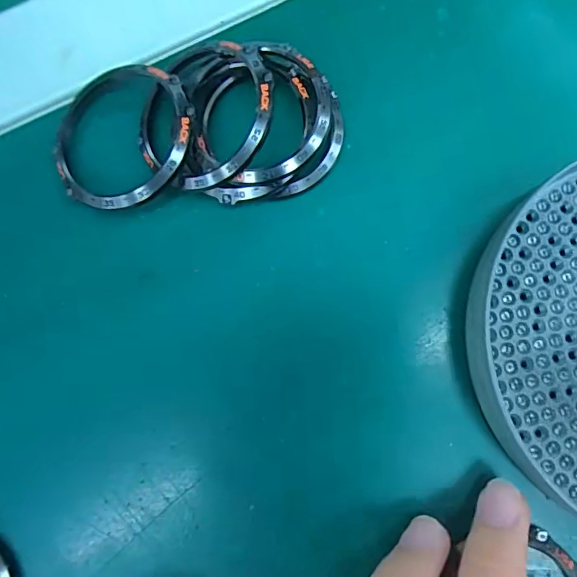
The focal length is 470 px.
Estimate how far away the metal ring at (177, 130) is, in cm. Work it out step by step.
Endpoints: (123, 65), (123, 208)
Actual size ≈ 4.3 cm
Size in pixels = 208 - 65 = 143 px
Distance from the camera = focal length · actual size / size in pixels = 470 · 4.3 / 143 = 14.1 cm
